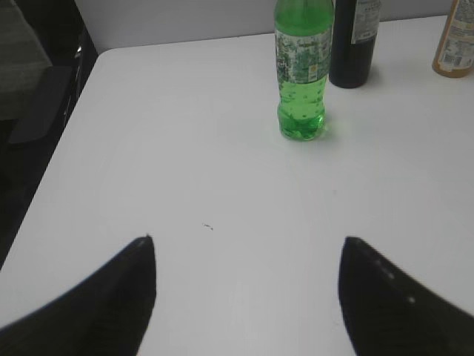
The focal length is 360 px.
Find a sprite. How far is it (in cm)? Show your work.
Location: (303, 70)
Edges: (277, 70), (328, 70)
Apparent span = 328 - 277 = 51 px
Actual span: about 5.9 cm
Distance from the camera = focal length * actual span / apparent span = 360 * 5.9 / 51 = 41.6 cm
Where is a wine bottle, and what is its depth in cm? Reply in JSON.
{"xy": [358, 44], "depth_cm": 49.1}
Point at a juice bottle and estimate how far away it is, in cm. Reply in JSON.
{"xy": [455, 41], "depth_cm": 49.9}
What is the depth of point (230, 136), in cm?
50.6
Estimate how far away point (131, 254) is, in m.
0.10
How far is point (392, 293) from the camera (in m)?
0.09
